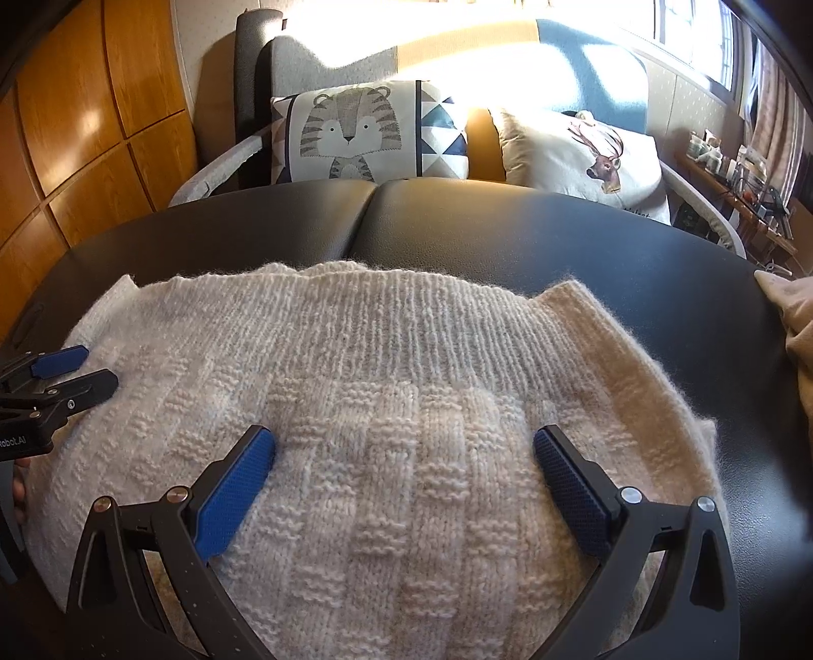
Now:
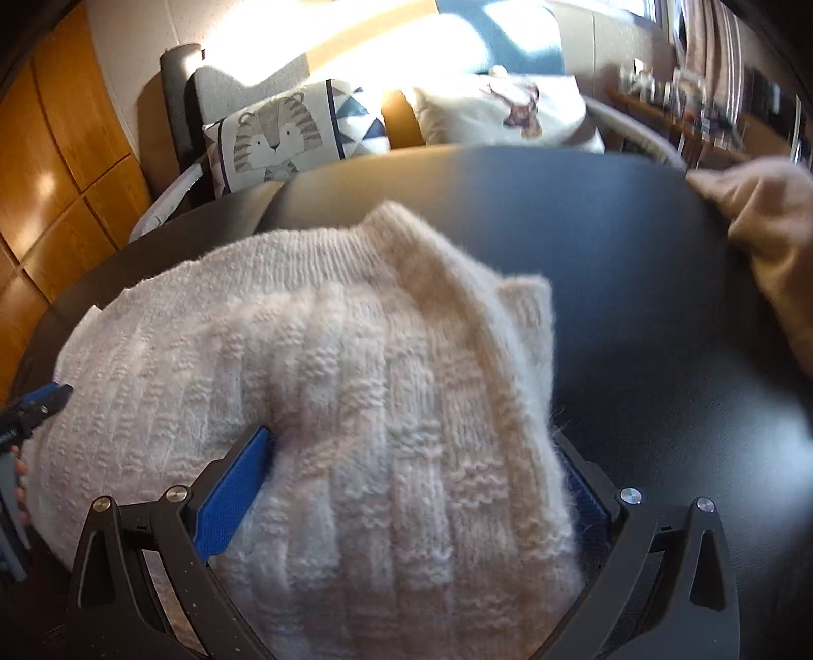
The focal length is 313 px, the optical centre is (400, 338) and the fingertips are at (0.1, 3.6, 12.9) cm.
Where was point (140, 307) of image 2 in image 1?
[208, 319]
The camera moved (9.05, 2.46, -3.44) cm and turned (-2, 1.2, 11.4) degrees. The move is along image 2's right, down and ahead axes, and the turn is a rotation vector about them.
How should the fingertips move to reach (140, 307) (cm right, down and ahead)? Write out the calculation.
Match in image 1: (208, 319)
Lens distortion: too large to triangulate
Depth ≈ 16.5 cm
Right of the camera ≈ -18.6 cm
Down from the camera ≈ -2.2 cm
From the fingertips = (right, down, depth) − fingertips = (-18.6, -2.2, 16.5) − (0.1, 3.6, 12.9) = (-18.7, -5.8, 3.6) cm
Between the fingers? no
